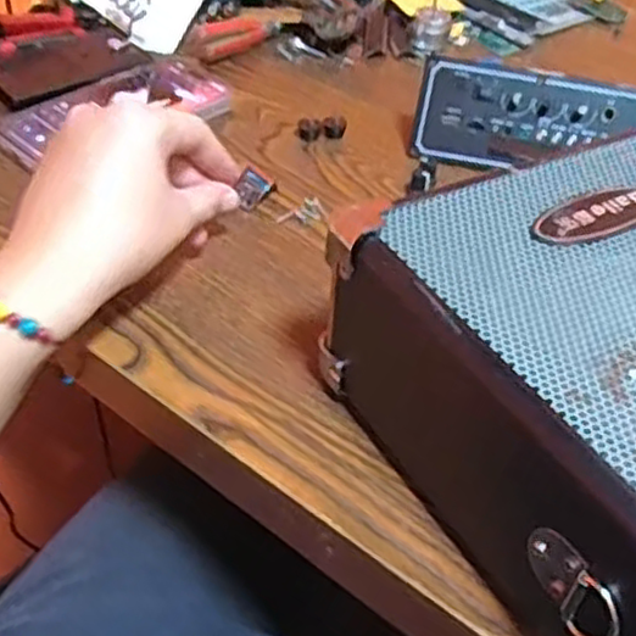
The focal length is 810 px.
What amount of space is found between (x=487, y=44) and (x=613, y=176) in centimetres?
36.2

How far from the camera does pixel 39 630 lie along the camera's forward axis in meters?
0.458

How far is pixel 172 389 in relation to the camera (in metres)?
0.414

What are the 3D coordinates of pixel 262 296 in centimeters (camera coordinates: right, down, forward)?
(-3.2, -1.0, 47.0)

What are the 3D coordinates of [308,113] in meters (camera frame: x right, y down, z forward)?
(-0.007, -0.144, 0.628)

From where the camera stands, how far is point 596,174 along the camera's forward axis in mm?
392

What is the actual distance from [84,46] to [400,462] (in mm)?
454

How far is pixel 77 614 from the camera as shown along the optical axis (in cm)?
46.1

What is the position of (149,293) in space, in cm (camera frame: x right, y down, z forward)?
(-9.6, -1.2, 46.9)

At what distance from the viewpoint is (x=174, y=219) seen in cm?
42.3

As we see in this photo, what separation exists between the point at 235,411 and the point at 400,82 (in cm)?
35.9

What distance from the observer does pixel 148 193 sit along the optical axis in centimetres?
41.4

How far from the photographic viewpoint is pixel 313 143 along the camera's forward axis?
1.945 feet

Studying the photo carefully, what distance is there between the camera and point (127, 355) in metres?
0.429

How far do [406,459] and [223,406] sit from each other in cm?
9.7

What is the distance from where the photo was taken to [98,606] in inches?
18.33

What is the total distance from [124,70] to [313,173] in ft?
0.588
